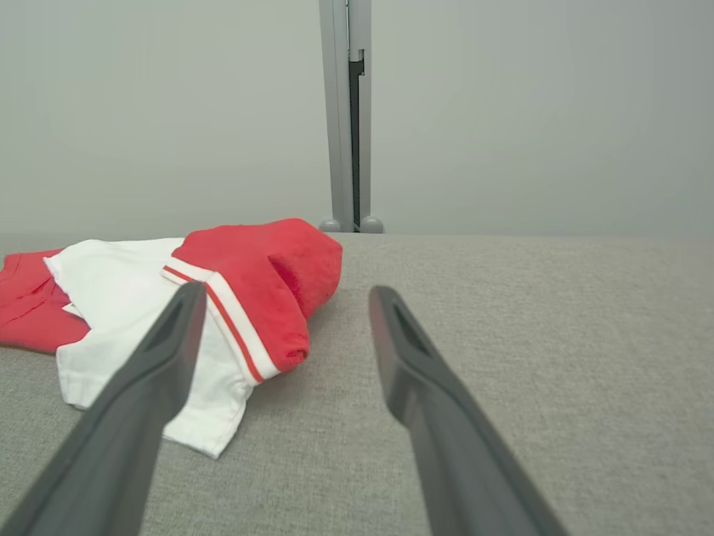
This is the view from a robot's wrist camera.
The surface at 224,384 has a depth from the camera of twenty-one centimetres.
The camera is separated from the surface at 192,490 by eighteen centimetres.
The distance from the camera to the surface at 445,74 is sixty-one centimetres.
The scene depth at the surface at 291,292 is twenty-four centimetres.
